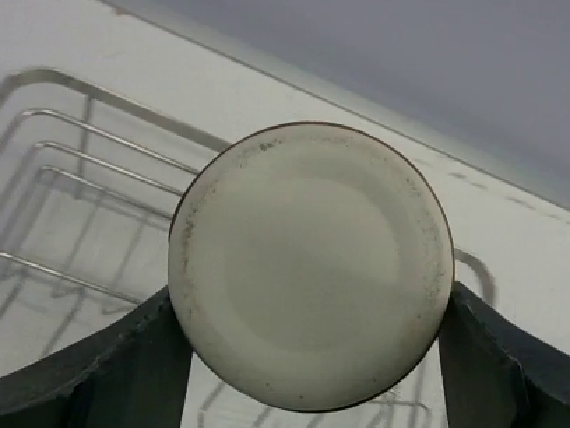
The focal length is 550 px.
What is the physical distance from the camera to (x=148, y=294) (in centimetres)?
38.1

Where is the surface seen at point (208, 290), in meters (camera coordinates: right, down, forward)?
(-0.016, 0.017, 0.121)

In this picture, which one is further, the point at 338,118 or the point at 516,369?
the point at 338,118

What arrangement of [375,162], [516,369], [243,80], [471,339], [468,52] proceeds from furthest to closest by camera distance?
[243,80] > [468,52] > [375,162] > [471,339] > [516,369]

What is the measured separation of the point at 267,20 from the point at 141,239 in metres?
0.21

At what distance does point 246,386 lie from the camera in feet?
0.40

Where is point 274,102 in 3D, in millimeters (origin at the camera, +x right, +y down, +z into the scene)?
(-8, -95, 473)

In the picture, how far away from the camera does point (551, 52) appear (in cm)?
41.2

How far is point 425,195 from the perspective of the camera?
0.390ft

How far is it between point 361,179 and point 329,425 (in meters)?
0.31

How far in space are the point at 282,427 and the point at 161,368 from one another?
279 millimetres

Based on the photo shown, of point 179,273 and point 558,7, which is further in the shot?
point 558,7

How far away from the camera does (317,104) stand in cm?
48.9

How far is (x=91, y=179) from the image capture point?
39.8 centimetres

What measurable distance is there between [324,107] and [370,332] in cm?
39.2

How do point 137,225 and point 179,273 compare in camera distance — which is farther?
point 137,225

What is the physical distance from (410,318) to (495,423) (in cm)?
4.2

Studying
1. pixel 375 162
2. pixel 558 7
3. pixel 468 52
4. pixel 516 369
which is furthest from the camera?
pixel 468 52

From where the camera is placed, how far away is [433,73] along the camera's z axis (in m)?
0.47

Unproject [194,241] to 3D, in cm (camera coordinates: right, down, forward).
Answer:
(-1.9, 0.6, 12.2)

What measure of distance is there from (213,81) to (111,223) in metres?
0.15

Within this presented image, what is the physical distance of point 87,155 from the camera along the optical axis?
0.40 metres

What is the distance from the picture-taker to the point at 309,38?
474 millimetres
